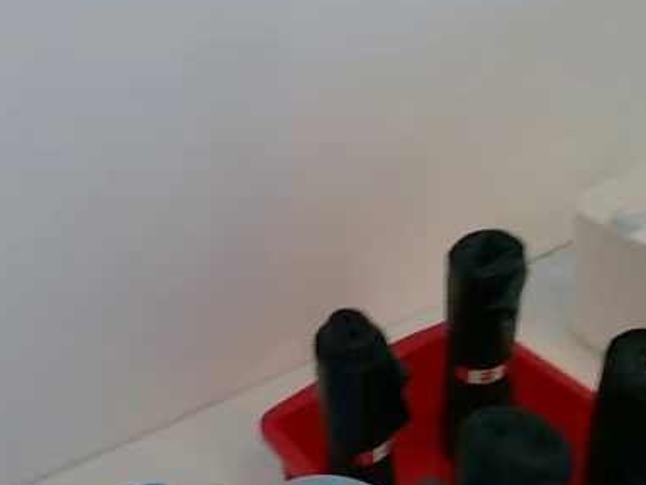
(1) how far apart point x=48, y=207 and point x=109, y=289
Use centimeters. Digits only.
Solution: 6.7
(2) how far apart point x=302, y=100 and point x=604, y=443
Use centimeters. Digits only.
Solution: 27.0
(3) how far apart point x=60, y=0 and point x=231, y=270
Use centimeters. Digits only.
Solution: 20.0
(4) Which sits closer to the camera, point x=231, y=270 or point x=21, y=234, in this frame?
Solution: point x=21, y=234
